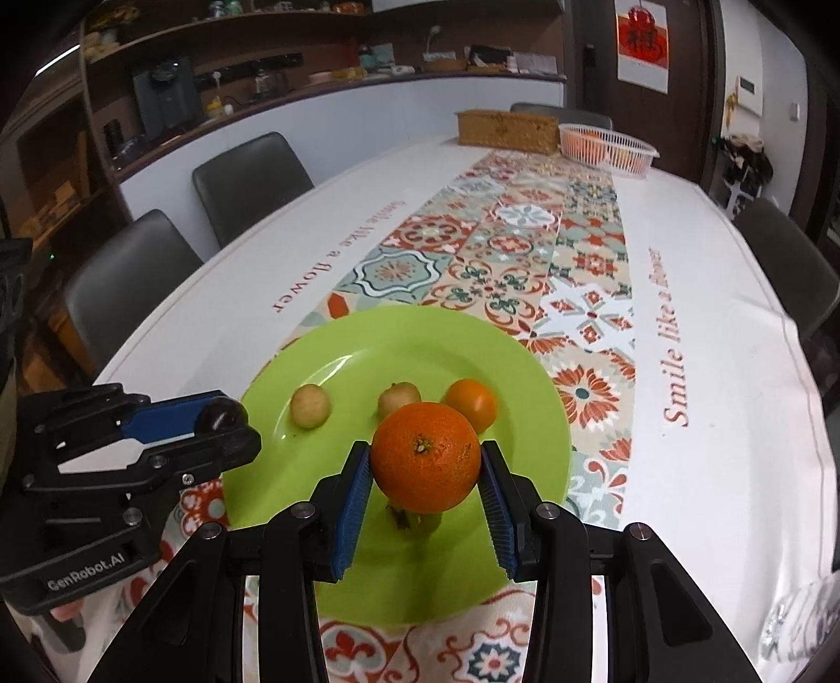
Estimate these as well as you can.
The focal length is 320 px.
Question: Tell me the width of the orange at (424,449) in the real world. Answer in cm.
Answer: 3.8cm or so.

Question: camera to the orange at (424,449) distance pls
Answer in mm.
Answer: Approximately 101mm.

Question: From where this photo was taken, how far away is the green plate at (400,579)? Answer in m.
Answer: The camera is 0.133m from the green plate at (400,579).

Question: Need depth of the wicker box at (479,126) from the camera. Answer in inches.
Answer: Estimated at 25.6in.

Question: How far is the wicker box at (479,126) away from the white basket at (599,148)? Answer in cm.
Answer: Looks like 30.1cm.

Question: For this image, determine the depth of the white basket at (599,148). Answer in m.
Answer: Close to 0.540m.

